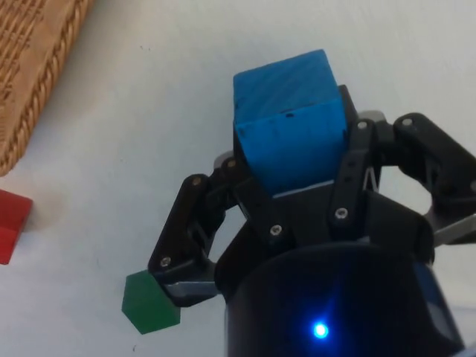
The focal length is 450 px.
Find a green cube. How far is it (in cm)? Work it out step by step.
Location: (151, 312)
Opposite edges: (126, 281), (165, 327)
Size in the image = √((165 - 126)² + (327 - 281)²) = 60 px
Physical size ≈ 6.9 cm
Distance from the camera = focal length × physical size / size in the image = 450 × 6.9 / 60 = 51.8 cm
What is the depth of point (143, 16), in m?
0.361
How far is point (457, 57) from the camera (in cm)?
40.4
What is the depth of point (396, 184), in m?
0.484
